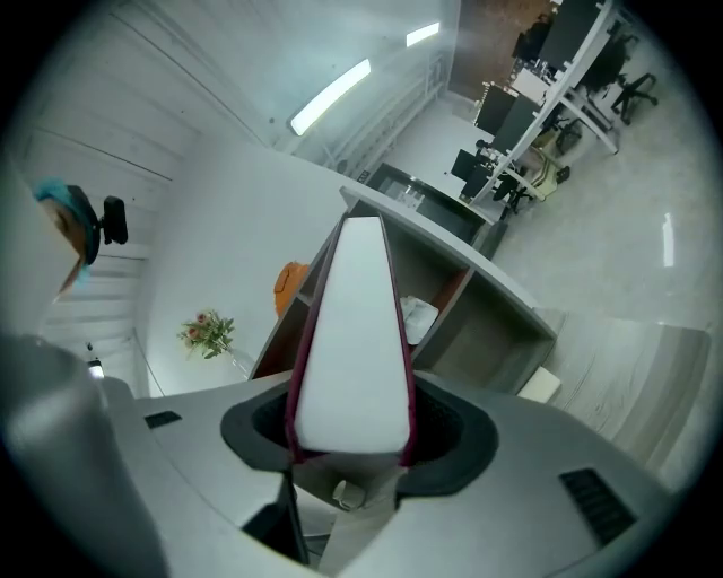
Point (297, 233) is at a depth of 1.7 feet.
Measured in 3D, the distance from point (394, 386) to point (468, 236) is 11.4 feet.
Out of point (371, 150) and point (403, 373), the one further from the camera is point (371, 150).
